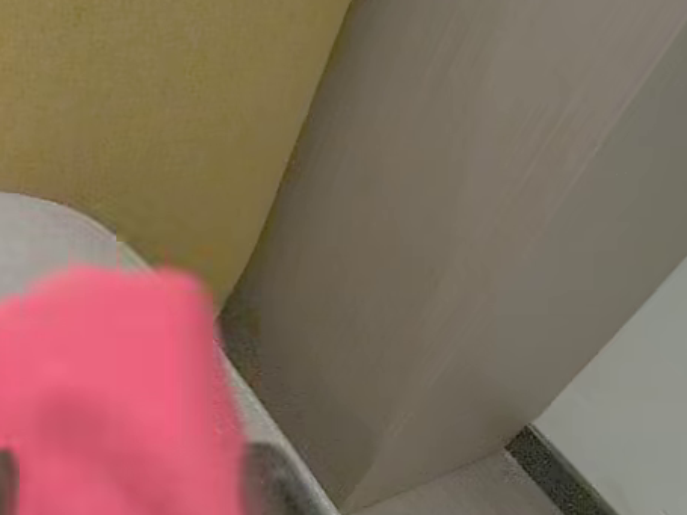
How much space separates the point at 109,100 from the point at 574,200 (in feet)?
0.919

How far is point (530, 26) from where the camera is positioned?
48.9 centimetres

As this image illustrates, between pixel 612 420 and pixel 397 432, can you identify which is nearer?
pixel 397 432

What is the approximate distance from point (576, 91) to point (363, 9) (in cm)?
15.5

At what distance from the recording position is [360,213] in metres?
0.593

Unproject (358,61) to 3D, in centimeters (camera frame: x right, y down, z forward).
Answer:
(0.6, -13.1, 56.7)

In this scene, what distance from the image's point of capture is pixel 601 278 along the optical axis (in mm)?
632

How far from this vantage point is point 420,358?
584 millimetres

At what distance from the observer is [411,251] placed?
1.863 feet

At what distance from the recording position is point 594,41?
18.49 inches

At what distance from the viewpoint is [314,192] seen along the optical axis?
62.0 centimetres

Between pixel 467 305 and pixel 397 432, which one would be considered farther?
pixel 397 432

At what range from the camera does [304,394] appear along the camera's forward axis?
2.254 ft

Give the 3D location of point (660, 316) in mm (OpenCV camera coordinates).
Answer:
(272, 58, 763)

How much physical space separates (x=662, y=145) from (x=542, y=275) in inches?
3.85

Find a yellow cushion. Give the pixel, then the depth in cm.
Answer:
[56,5], 39.0 cm

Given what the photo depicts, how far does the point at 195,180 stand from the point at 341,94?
0.123 m

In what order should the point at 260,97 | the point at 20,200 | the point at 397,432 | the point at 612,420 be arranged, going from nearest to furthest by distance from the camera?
the point at 20,200
the point at 260,97
the point at 397,432
the point at 612,420
